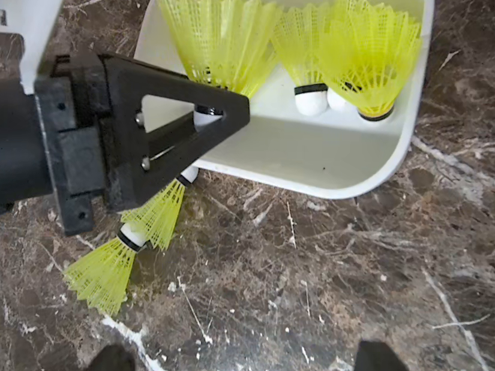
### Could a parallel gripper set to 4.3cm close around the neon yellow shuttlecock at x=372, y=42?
No

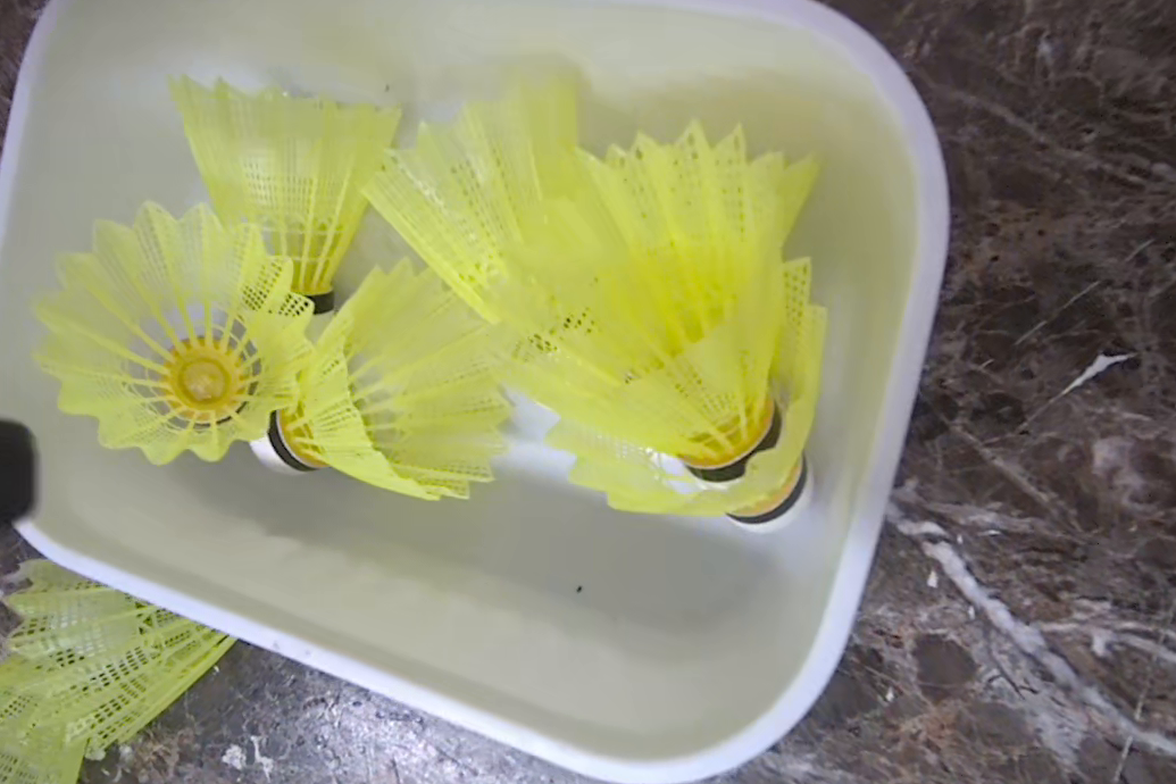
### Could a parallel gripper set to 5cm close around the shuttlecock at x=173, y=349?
No

